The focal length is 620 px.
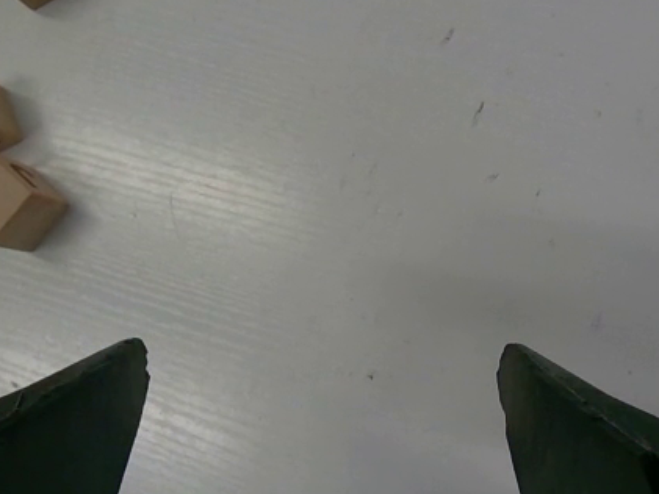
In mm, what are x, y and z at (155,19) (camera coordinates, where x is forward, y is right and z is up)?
(289, -80, 104)

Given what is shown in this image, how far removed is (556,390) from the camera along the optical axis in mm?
107

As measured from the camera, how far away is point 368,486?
253 mm

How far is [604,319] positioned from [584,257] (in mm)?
27

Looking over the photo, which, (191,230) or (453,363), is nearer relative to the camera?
(453,363)

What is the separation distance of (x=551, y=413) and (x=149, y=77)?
24.1 cm

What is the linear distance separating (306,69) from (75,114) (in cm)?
10.9

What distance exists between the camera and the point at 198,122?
0.28 metres

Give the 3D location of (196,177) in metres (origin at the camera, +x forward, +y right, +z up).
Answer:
(0.278, -0.059, 0.031)

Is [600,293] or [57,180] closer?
[600,293]

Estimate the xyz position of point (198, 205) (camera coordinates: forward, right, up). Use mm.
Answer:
(276, -58, 18)

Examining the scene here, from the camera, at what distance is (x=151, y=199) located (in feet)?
0.92

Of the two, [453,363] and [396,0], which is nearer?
[453,363]

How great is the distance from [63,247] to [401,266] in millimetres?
154

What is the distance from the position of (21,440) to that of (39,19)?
0.26 m

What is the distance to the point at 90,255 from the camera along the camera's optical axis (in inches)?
11.04

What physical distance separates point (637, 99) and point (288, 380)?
0.617 feet

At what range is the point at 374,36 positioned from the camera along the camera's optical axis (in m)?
0.27

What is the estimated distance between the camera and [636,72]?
0.26m

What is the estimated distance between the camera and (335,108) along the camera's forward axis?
272 millimetres

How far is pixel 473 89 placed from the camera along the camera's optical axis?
265mm
